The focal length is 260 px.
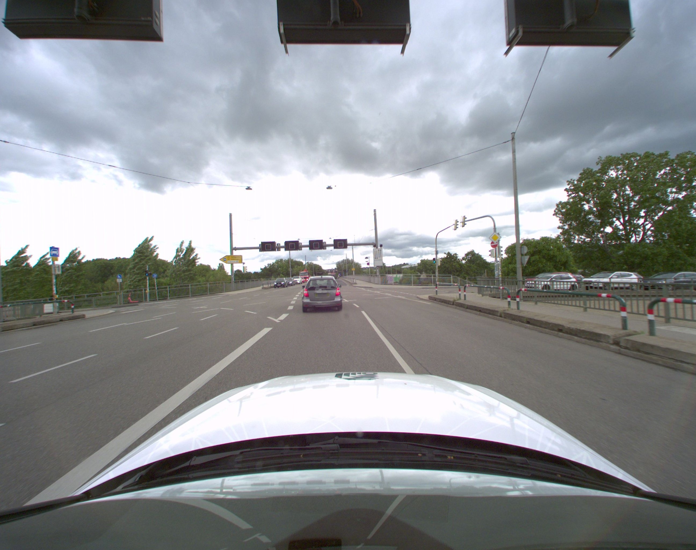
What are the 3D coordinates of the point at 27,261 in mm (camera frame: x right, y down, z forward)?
(-35040, -1239, 28014)

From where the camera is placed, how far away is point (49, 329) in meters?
10.3

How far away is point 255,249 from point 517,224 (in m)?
29.6

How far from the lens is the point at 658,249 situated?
32.9 meters

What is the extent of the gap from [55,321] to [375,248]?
96.8 ft

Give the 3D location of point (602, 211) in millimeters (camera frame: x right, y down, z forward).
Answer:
(35314, -8593, 36822)

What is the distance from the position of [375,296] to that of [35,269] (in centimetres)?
3778

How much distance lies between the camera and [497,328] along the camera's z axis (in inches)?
275

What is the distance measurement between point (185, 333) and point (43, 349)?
3196 mm

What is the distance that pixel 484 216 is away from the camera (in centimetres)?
2045

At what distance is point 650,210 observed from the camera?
109 ft

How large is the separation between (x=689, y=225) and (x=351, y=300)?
155 ft

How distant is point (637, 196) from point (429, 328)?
5090 centimetres

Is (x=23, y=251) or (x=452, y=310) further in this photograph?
(x=23, y=251)

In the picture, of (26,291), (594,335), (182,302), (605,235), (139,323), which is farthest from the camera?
(605,235)

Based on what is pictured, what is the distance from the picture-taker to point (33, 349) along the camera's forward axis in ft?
22.1

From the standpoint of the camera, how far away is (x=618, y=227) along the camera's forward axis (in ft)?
115

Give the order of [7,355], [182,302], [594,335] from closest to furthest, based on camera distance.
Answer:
1. [594,335]
2. [7,355]
3. [182,302]

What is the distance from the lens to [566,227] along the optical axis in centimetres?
4572

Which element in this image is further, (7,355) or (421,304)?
(421,304)

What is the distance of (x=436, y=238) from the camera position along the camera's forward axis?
28883 millimetres

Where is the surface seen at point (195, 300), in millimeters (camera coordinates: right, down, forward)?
(-14151, 2403, 23411)
